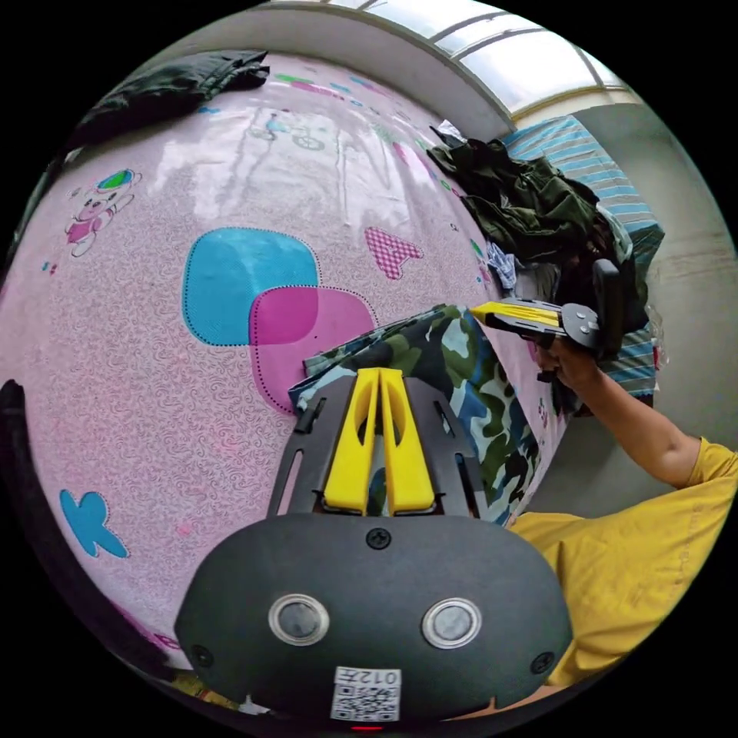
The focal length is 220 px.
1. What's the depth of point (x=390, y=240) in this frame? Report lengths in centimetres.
roughly 32.5 cm
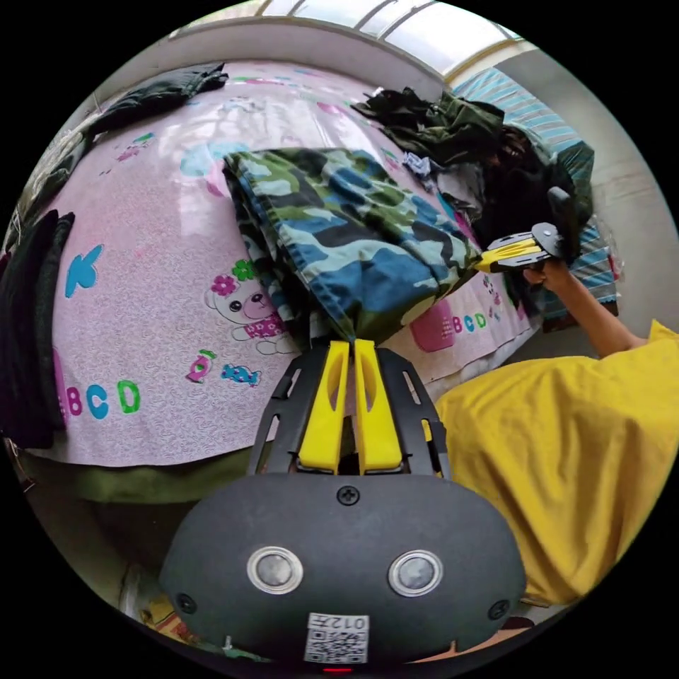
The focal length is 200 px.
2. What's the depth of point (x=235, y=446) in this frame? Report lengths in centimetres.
roughly 22.7 cm
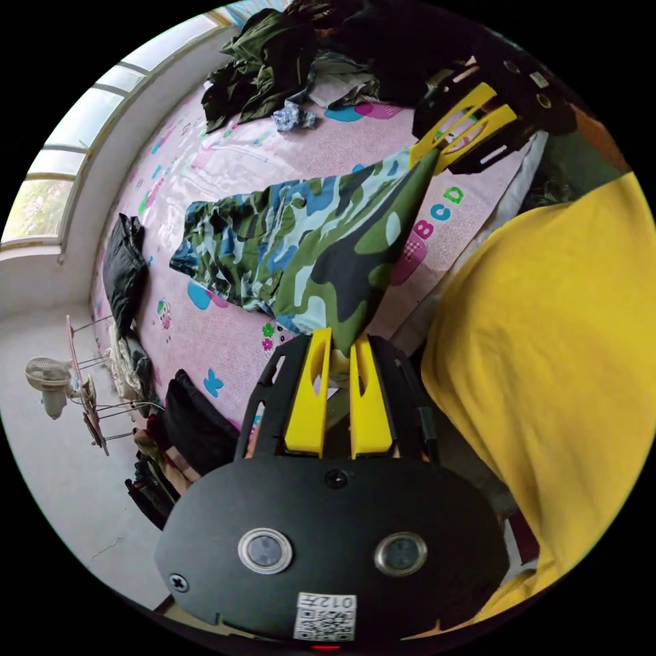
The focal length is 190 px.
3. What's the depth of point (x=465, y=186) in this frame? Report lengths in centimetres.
roughly 34.5 cm
